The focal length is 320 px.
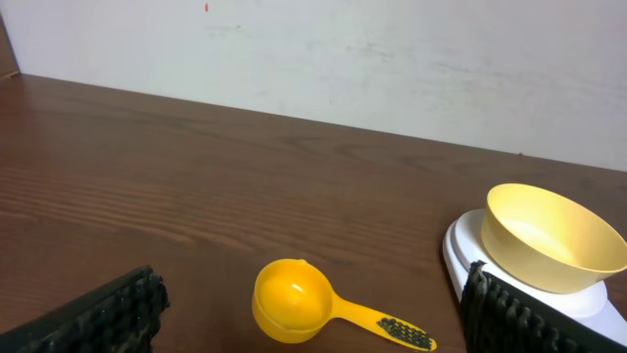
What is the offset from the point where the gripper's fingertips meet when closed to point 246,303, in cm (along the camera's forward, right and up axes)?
(17.3, -5.8, -7.3)

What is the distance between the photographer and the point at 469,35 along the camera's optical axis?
1.720 ft

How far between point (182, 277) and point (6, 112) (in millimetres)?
427

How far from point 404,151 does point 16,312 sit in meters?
0.521

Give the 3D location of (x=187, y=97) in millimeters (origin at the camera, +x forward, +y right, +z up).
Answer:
(601, -244, 151)

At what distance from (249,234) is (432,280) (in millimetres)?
194

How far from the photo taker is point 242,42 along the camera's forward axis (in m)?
0.546

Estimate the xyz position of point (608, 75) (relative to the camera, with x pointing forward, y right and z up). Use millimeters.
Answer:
(549, 509, 176)

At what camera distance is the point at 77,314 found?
0.065 metres

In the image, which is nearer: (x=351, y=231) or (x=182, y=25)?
(x=351, y=231)

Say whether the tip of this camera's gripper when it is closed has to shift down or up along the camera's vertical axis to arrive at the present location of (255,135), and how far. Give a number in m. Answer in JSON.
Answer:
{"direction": "up", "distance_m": 0.102}

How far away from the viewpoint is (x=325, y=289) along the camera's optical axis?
0.860 ft

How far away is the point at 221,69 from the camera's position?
570mm

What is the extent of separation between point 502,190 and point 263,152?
318 millimetres

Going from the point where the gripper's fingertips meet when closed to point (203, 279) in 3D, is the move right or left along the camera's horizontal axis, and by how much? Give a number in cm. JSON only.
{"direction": "left", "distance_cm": 9.9}

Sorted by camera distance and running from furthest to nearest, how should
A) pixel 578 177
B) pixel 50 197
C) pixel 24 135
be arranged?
pixel 578 177 → pixel 24 135 → pixel 50 197

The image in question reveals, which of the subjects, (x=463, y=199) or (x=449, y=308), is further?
(x=463, y=199)

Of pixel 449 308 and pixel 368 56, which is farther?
pixel 368 56

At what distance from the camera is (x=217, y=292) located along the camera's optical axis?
273 millimetres

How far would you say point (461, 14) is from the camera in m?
0.508

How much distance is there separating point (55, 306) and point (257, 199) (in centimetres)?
20.7

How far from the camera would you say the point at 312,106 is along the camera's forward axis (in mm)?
600

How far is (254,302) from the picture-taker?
239 millimetres

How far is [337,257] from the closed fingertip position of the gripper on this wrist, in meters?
0.239

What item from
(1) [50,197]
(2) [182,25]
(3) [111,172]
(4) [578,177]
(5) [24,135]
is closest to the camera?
(1) [50,197]

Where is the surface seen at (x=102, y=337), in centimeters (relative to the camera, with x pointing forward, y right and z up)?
(7.3, -4.9, -3.7)

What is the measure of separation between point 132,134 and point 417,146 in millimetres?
476
